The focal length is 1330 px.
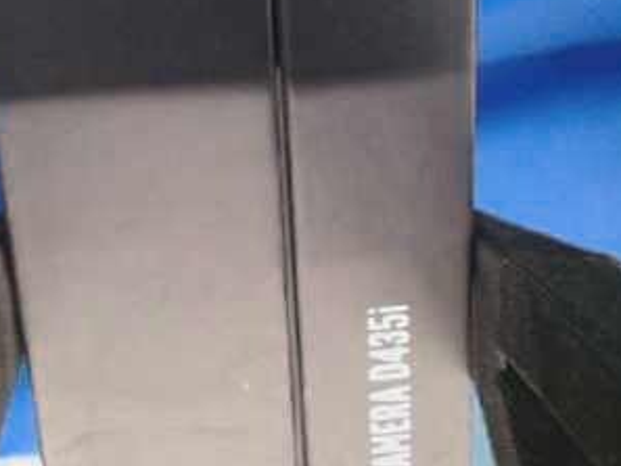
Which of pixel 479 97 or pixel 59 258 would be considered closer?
pixel 59 258

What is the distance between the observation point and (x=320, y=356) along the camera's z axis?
15.8 centimetres

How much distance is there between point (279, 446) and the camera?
6.42 inches

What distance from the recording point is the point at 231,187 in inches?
5.72

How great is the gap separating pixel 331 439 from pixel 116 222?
3.9 cm

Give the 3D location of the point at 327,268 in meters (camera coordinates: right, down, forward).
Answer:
(0.002, 0.004, 0.152)

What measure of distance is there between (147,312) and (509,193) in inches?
4.95

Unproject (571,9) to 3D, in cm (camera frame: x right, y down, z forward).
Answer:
(4.8, -4.1, 24.9)

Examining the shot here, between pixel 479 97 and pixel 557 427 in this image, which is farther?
pixel 479 97

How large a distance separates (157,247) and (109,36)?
2.6 cm

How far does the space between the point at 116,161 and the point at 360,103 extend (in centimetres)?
2.7

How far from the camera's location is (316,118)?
0.142 m

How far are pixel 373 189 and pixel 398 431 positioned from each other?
33 mm

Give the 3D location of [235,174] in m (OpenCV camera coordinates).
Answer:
(-0.008, -0.006, 0.144)

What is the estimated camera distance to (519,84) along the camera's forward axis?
25.4cm

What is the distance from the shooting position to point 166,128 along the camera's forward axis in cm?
14.1

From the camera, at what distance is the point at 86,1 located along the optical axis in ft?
0.433

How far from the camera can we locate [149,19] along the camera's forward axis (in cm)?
13.4

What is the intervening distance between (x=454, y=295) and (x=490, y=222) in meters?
0.010

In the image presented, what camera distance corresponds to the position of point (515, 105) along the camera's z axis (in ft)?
0.839
